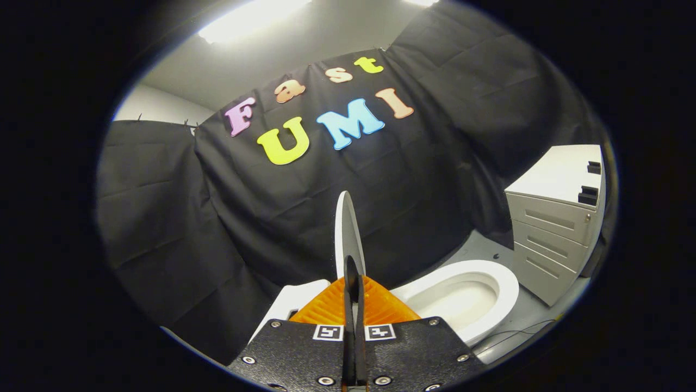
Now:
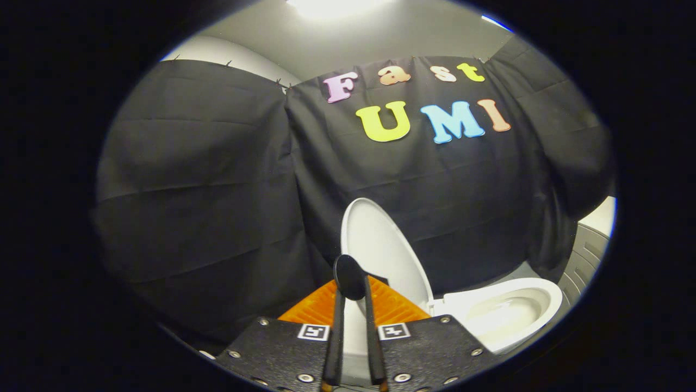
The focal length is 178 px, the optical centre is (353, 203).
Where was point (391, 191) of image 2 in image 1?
[305, 210]
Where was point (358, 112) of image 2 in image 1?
[259, 140]
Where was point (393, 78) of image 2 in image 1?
[289, 94]
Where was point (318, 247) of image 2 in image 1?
[265, 275]
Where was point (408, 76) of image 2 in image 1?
[302, 88]
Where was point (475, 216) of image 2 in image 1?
[397, 208]
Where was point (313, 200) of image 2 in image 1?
[243, 235]
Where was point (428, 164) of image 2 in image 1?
[334, 172]
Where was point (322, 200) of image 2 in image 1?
[251, 234]
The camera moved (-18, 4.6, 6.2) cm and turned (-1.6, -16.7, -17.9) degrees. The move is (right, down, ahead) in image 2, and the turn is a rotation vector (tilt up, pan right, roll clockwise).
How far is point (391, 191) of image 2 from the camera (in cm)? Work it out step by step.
In image 1: (305, 210)
Lens distortion: small
Corrected for the turn = (305, 210) rotated by (1.6, 16.7, 17.9) degrees = (358, 198)
Parallax in x = 358 − 391 = -33 px
Pixels from centre = 358 − 353 = 5 px
Depth = (focal length × move right − pixels from centre × move ahead) ÷ parallax = (178 × (-18) − 5 × 6.2) ÷ (-33) = (-3204 − 31) ÷ (-33) = -3235 ÷ (-33) = 98.0 cm
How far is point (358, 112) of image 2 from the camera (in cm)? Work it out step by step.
In image 1: (259, 140)
Lens distortion: too large to triangulate
Depth by eye ≈ 103.3 cm
